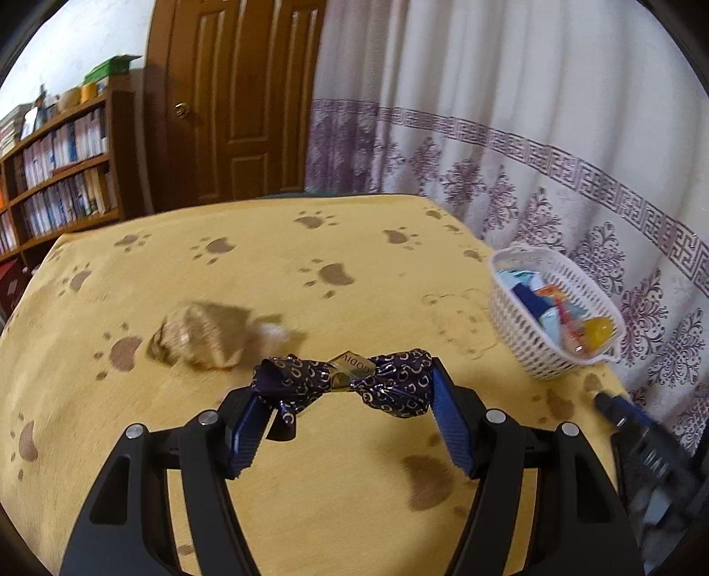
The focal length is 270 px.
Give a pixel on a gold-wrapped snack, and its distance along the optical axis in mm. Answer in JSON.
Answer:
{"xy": [200, 337], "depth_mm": 181}

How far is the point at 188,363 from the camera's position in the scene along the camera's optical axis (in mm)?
202

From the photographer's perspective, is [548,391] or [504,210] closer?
[548,391]

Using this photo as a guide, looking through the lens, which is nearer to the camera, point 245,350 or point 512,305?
point 245,350

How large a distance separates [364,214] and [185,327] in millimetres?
355

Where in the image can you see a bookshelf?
[67,177]

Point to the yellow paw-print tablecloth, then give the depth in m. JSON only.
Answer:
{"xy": [355, 488], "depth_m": 0.149}

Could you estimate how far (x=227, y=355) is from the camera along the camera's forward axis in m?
0.176

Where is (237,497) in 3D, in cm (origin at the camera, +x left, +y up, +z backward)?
(7.6, -13.5, -13.0)

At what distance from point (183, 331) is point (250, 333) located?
0.188 ft

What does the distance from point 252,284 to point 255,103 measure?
3.638ft

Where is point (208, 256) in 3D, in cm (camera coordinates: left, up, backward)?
(18.8, 4.7, -31.9)

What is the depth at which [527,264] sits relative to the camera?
0.963ft

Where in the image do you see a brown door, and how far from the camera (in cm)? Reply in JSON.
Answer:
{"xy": [235, 111], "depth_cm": 93.6}

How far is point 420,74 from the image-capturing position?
0.504m

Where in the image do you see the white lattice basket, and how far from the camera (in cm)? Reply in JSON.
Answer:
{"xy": [523, 328], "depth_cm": 21.4}

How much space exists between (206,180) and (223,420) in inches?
52.62

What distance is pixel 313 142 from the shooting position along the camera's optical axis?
93.9 centimetres

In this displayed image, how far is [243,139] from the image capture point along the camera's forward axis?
1036 millimetres

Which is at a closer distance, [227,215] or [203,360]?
[203,360]

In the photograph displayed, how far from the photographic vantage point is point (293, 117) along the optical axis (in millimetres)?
1050

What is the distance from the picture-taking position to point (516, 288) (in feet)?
0.761

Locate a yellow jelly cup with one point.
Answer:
(598, 330)
